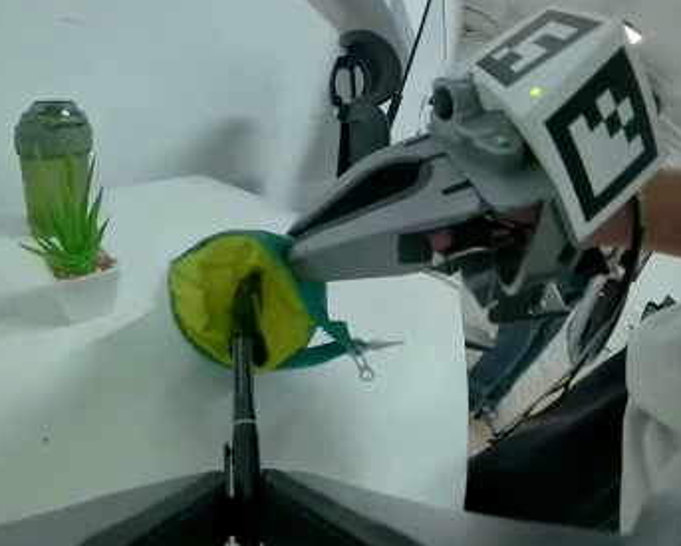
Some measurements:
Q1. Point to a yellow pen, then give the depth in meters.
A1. No yellow pen in view.

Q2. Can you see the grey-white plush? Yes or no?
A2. No.

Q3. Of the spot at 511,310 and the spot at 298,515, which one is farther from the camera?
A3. The spot at 511,310.

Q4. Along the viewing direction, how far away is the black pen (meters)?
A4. 0.117 metres.

